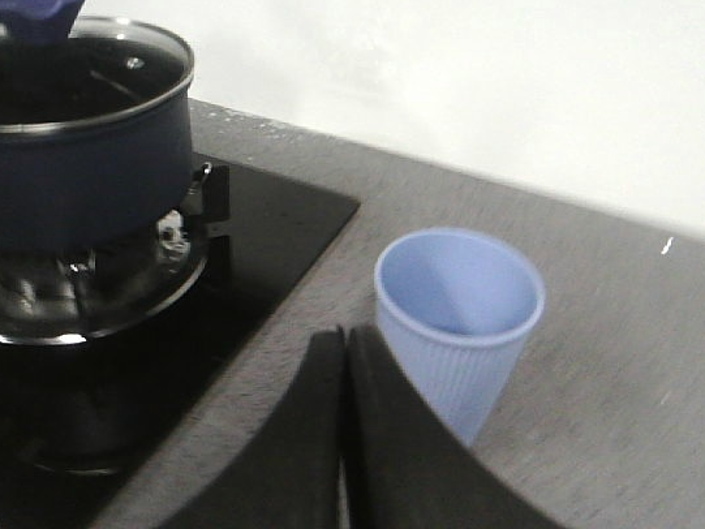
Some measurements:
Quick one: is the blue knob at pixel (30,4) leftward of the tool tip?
Yep.
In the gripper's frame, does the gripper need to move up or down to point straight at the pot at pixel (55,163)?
Down.
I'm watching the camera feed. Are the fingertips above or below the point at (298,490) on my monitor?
Above.
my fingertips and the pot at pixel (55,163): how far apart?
Approx. 26.2cm.
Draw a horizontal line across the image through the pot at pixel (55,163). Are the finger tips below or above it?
Below.
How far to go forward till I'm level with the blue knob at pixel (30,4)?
Approx. 26.3cm.
